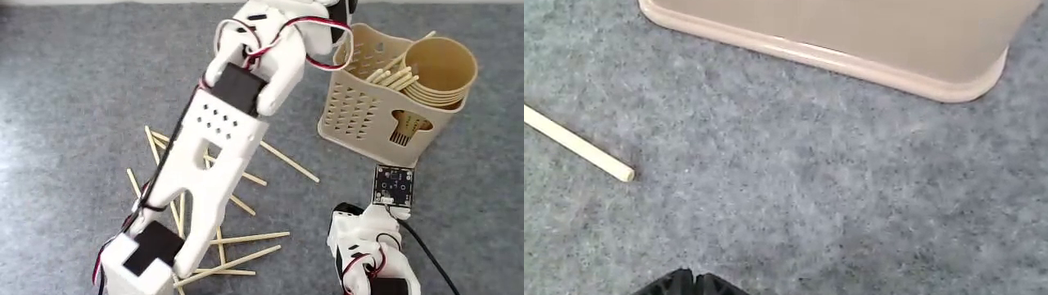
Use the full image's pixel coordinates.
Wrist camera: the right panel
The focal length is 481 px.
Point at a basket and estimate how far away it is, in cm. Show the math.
Pixel: (830, 15)
Endpoints: (661, 25), (1020, 25)
Size in pixels = 1020 - 661 = 359 px
Physical size: about 12.8 cm
Distance = focal length * physical size / size in pixels = 481 * 12.8 / 359 = 17.1 cm
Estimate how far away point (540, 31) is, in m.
0.204
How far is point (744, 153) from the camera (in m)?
0.177
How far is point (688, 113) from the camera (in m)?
0.184
